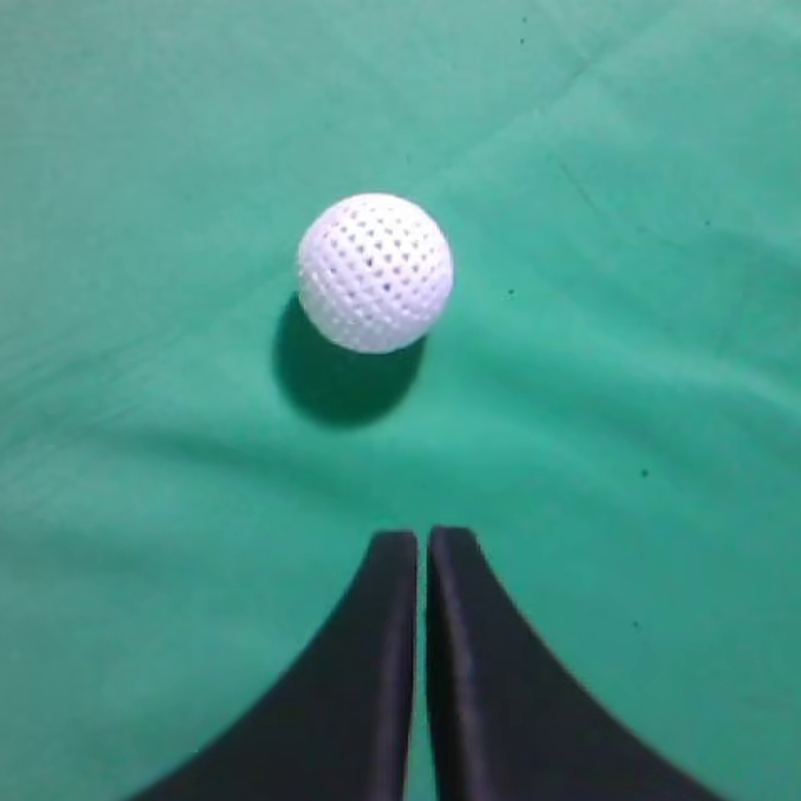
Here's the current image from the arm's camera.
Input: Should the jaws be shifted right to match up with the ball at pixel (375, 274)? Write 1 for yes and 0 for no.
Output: 0
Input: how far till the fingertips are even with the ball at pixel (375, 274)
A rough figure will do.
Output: Looks like 0.09 metres.
